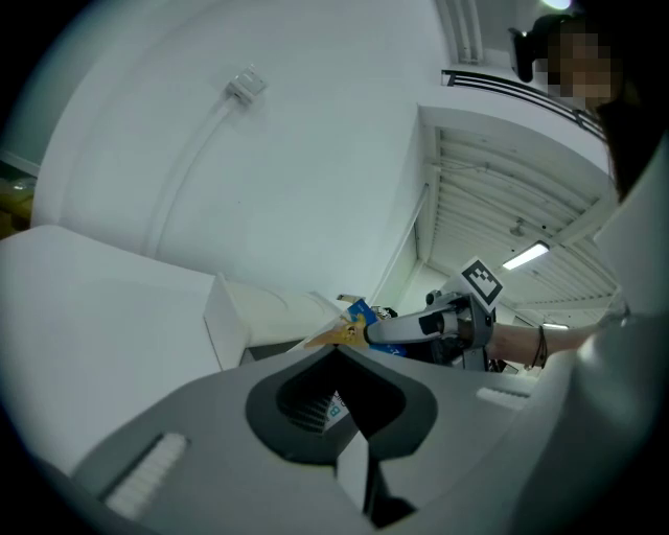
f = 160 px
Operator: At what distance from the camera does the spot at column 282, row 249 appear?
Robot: Somewhere near 0.62 m.
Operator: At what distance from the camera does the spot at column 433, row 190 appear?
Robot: Somewhere near 1.93 m.
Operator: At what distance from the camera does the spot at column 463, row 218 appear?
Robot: Somewhere near 2.33 m.
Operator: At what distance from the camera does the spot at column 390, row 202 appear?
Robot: Somewhere near 1.21 m.
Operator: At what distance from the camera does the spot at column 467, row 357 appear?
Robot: Somewhere near 0.13 m.
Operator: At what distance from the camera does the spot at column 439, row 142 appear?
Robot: Somewhere near 1.29 m.
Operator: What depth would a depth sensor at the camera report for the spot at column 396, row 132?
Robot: The depth is 0.84 m.
